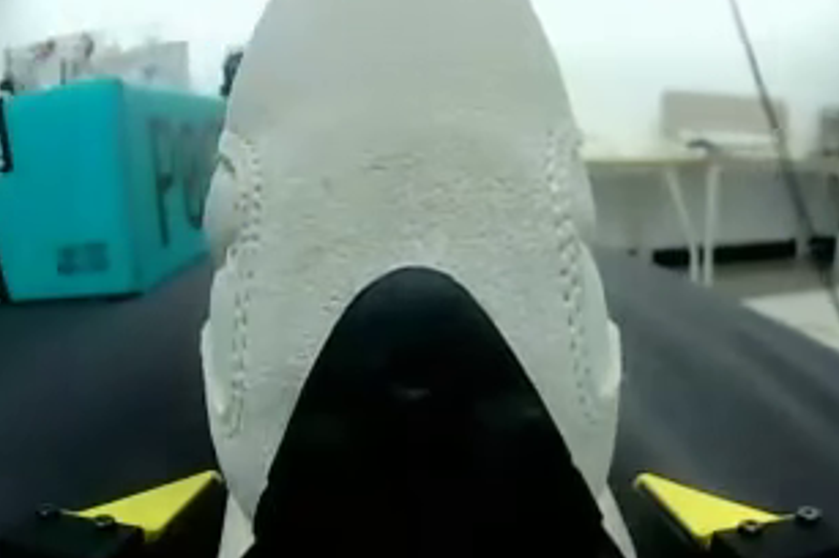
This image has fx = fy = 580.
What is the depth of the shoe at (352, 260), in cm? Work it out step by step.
Actual size ≈ 6.6 cm
Edges: (214, 270), (587, 244)
Size in the image = √((587 − 214)² + (270 − 244)²) = 374 px
Depth = focal length × actual size / size in the image = 580 × 6.6 / 374 = 10.2 cm
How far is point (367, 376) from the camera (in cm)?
8.1
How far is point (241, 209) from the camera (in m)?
0.10
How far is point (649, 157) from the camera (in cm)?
268.0
